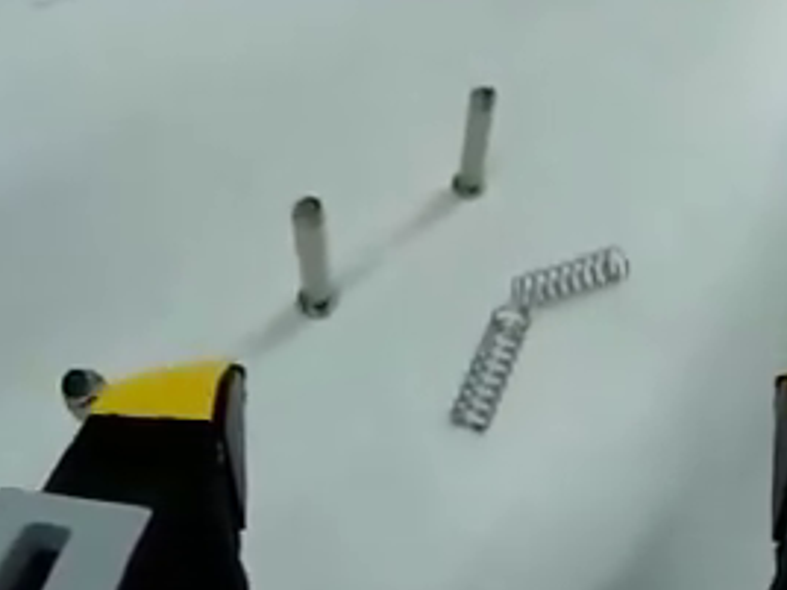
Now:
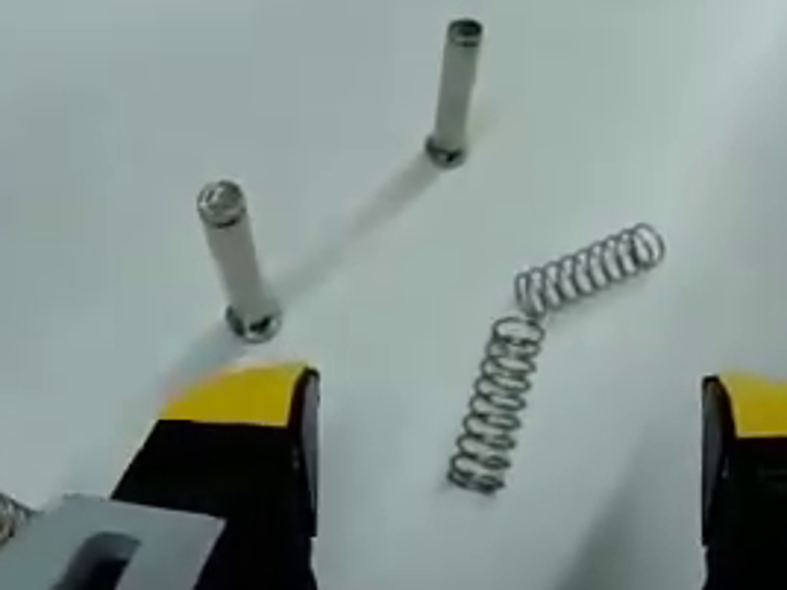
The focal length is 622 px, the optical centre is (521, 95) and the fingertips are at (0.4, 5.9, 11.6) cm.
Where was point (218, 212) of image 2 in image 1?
[305, 218]
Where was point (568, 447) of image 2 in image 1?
[546, 415]
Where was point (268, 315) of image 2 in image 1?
[328, 298]
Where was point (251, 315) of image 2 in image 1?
[316, 297]
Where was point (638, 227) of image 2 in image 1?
[610, 249]
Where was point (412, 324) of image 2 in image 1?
[434, 311]
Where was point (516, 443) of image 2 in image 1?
[501, 399]
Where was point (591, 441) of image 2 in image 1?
[568, 412]
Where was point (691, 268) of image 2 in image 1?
[651, 284]
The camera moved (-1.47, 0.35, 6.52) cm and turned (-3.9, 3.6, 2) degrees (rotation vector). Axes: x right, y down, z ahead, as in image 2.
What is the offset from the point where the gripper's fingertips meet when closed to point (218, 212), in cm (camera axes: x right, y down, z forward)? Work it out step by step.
Same point in image 1: (305, 218)
Lens distortion: too large to triangulate
Depth ≈ 12.8 cm
Right of the camera ≈ -6.9 cm
Down from the camera ≈ 2.7 cm
Offset = (right, down, depth) − fingertips = (-6.9, 2.7, 12.8) − (0.4, 5.9, 11.6) = (-7.3, -3.2, 1.2) cm
Between the fingers? no
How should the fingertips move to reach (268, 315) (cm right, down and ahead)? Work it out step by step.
Same point in image 1: (328, 298)
Lens distortion: noticeable, but triangulation still works here
With the camera's turn undone = (328, 298) rotated by (3.9, -3.6, -2) degrees = (295, 263)
Parallax in y = 263 − 315 = -52 px
Pixels from centre = 263 − 95 = 168 px
Depth = (focal length × move down − pixels from centre × move ahead) / parallax = (622 × 0.35 − 168 × 6.52) / (-52) = (217.7 − 1095.36) / (-52) = -877.66 / (-52) = 16.9 cm
Right of the camera ≈ -7.7 cm
Down from the camera ≈ 6.7 cm
Offset = (right, down, depth) − fingertips = (-7.7, 6.7, 16.9) − (0.4, 5.9, 11.6) = (-8.1, 0.8, 5.3) cm
Between the fingers? no
